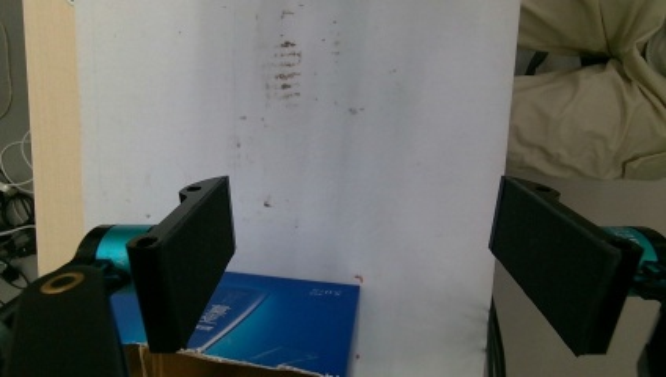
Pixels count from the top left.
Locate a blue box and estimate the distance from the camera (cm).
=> <275, 319>, 31.4 centimeters
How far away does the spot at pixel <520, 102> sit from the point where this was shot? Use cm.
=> 46.5 centimeters
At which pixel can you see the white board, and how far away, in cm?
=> <376, 157>, 37.3 centimeters
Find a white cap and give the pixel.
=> This photo doesn't show any white cap.
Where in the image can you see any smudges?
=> <288, 69>
